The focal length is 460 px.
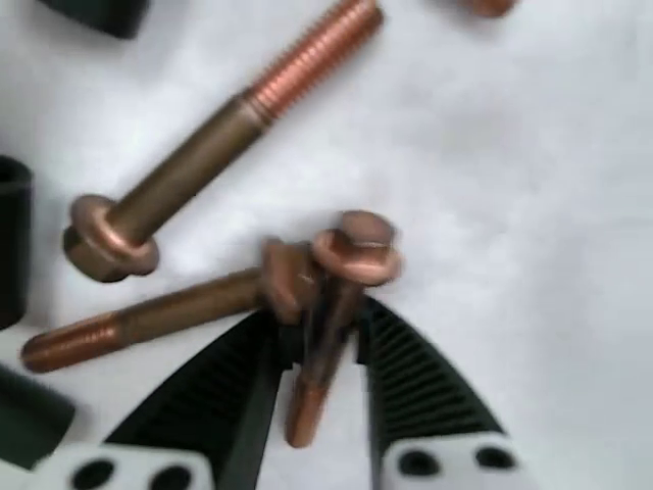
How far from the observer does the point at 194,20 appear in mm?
99

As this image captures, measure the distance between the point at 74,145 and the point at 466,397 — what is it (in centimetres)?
10.3

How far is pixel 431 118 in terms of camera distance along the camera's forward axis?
112 millimetres

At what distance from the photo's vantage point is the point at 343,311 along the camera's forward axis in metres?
0.118

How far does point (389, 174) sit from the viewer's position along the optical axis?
118mm

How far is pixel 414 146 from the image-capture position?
115 mm

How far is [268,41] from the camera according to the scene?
0.340 feet

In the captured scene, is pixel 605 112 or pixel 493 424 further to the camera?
pixel 605 112

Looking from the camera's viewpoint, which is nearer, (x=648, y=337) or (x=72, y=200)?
(x=72, y=200)

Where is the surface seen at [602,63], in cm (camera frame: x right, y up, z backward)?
(6.5, 4.2, -10.8)

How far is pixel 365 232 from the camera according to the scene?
11.4 centimetres

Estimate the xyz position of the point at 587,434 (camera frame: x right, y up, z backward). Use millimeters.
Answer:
(95, -69, -168)

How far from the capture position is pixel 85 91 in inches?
4.09

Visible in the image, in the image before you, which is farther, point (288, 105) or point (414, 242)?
point (414, 242)

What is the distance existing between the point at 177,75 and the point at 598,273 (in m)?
0.127

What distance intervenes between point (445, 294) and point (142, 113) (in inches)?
3.65

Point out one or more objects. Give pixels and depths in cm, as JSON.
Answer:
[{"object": "white tabletop", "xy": [531, 153], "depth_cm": 11.8}]

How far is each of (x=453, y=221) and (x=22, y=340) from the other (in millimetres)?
126
